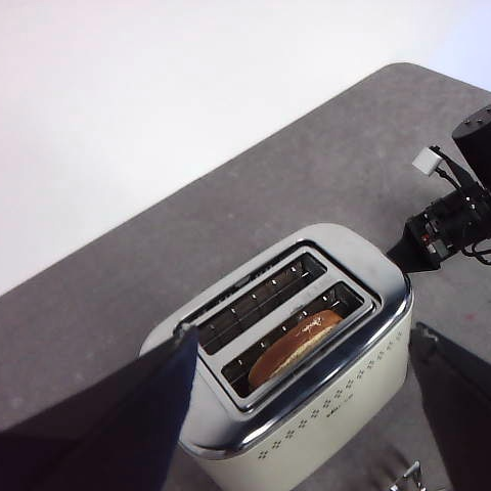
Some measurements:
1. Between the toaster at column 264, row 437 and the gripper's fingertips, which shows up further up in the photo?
In the photo, the gripper's fingertips appear further up.
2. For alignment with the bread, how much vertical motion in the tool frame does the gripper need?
About 155 mm down.
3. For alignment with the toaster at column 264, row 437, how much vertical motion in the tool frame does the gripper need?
About 196 mm down.
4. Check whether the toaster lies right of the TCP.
no
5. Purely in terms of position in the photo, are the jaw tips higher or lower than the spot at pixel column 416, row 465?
In the photo, the jaw tips appear higher than the spot at pixel column 416, row 465.
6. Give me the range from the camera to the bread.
Roughly 415 mm from the viewpoint.
